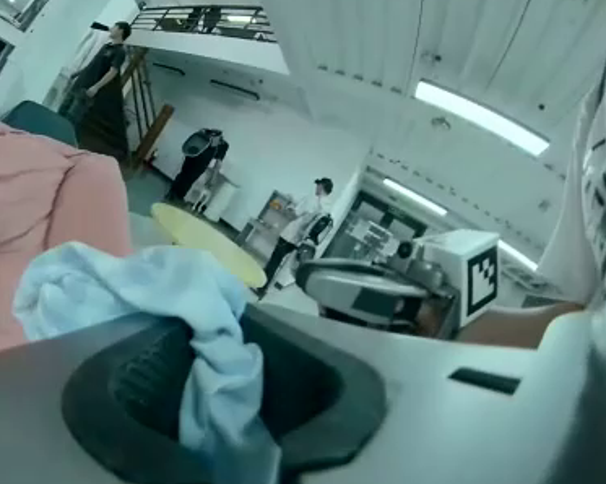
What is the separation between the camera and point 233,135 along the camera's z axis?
4.34m

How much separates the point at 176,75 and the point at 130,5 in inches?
117.36

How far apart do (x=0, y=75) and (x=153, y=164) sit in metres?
5.08

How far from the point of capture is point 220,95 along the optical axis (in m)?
4.41

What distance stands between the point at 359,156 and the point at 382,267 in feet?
13.49

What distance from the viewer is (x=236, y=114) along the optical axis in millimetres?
4349

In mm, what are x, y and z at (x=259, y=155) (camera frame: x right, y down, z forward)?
(-745, -1573, 4253)

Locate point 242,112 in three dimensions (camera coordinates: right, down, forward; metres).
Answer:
(-1.082, -2.556, 4.332)

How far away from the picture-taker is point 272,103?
4.25 m

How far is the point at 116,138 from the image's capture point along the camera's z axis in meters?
2.99

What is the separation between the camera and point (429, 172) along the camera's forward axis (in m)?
4.22

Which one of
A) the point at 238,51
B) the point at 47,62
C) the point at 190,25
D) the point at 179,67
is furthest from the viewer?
the point at 179,67

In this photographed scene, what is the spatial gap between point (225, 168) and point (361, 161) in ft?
8.07

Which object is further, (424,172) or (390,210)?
(390,210)

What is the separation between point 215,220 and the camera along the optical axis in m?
3.91

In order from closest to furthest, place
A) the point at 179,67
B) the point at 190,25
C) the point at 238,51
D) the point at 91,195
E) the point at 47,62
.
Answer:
1. the point at 91,195
2. the point at 47,62
3. the point at 238,51
4. the point at 190,25
5. the point at 179,67

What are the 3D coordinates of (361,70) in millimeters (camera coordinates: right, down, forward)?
(824, -1940, 2559)

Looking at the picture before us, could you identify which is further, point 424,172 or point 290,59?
point 424,172

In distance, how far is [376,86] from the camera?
2713 mm

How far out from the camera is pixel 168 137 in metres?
4.56

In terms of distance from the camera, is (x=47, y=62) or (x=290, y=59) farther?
(x=290, y=59)

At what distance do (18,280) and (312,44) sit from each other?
331.7 cm

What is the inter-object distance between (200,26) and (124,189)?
559.9cm
